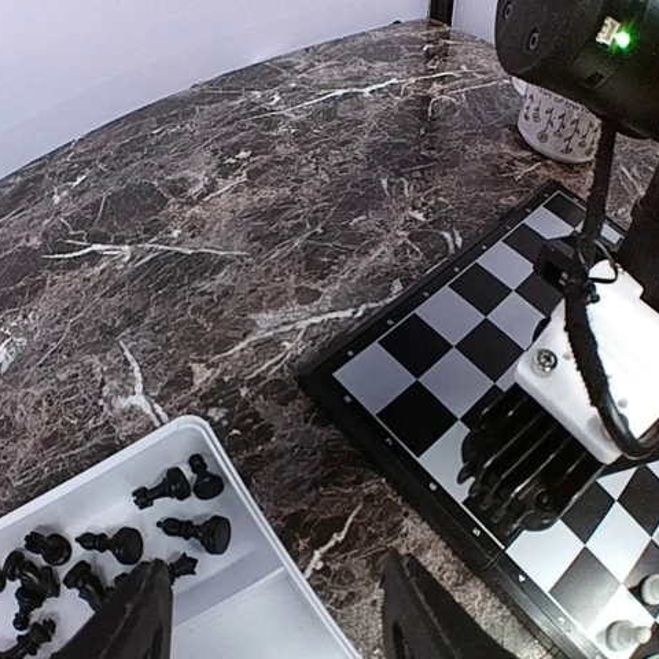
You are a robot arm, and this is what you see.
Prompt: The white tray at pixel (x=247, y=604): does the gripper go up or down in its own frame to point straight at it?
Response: Shift down.

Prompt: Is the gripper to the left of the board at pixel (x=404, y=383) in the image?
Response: Yes

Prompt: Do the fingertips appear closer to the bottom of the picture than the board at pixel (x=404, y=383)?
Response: Yes.

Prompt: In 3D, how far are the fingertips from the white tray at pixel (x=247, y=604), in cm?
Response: Around 13.0cm to the white tray at pixel (x=247, y=604).

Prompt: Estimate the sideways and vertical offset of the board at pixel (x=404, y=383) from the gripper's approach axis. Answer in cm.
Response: It's 7.0cm to the right and 3.7cm down in the gripper's frame.

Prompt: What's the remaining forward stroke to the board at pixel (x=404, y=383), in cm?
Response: I'd say 14.8cm.

